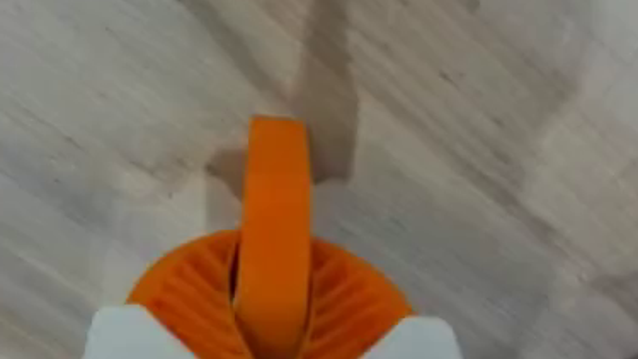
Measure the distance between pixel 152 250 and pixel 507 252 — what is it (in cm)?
13.5

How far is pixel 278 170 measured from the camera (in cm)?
18.2

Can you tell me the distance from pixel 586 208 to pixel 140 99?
160 millimetres

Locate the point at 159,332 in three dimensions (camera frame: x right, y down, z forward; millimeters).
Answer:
(-38, 36, 143)

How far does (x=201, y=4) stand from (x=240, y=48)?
18mm

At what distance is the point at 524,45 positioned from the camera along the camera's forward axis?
0.201 meters

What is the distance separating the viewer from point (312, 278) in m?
0.171

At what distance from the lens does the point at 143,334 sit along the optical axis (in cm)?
14.2

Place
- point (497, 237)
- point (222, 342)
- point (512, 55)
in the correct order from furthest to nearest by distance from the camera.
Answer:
point (497, 237), point (512, 55), point (222, 342)

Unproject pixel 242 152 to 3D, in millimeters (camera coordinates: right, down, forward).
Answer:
(-27, -10, 220)

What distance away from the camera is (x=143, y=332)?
0.468 feet

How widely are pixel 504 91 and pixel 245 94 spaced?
8.4cm

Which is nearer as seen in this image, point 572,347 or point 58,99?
point 58,99

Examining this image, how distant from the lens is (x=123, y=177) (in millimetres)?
227

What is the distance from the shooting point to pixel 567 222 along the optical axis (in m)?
0.230

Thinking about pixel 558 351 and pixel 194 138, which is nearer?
pixel 194 138

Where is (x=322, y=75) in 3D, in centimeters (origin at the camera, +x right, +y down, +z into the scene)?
(0.1, -3.4, 20.7)

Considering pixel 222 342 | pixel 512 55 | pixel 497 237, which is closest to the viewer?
pixel 222 342

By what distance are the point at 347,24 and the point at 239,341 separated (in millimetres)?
105

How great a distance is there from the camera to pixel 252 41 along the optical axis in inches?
7.97

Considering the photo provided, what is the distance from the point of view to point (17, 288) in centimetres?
25.2

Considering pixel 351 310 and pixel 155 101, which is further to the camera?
pixel 155 101

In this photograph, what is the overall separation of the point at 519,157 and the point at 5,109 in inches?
7.11
